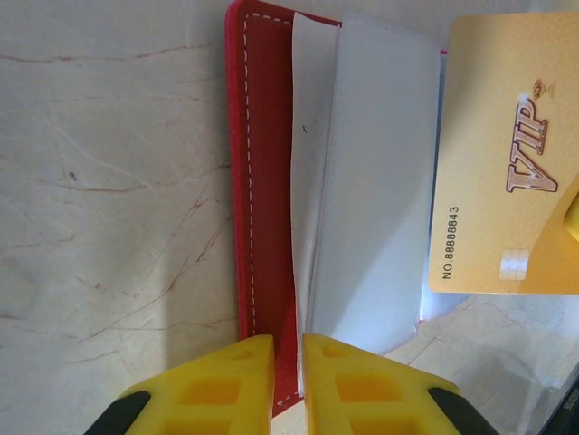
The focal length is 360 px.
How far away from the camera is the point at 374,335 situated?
0.115 meters

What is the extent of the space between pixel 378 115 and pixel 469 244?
0.178 feet

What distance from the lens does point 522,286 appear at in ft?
0.385

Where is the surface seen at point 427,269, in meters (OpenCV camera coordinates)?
(0.049, 0.018, 0.123)

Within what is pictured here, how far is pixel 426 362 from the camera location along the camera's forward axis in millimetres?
160

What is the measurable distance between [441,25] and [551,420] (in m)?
0.401

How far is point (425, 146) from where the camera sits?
0.113 metres

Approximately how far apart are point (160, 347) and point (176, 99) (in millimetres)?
54

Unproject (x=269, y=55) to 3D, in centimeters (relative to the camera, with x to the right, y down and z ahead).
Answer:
(-0.4, -3.7, 8.1)

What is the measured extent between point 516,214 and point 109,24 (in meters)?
0.120

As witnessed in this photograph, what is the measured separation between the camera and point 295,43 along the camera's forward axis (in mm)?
85

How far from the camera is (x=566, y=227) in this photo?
11.0 cm

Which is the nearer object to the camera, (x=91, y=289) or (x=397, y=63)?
(x=91, y=289)

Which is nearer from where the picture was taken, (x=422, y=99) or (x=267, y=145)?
(x=267, y=145)

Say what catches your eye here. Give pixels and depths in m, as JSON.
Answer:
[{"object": "red card holder", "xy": [262, 181], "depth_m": 0.086}, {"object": "gold card", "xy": [507, 154], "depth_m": 0.108}]

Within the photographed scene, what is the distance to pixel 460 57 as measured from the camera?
0.105 meters

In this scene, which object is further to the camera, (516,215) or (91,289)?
(516,215)

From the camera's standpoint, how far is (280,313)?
94mm
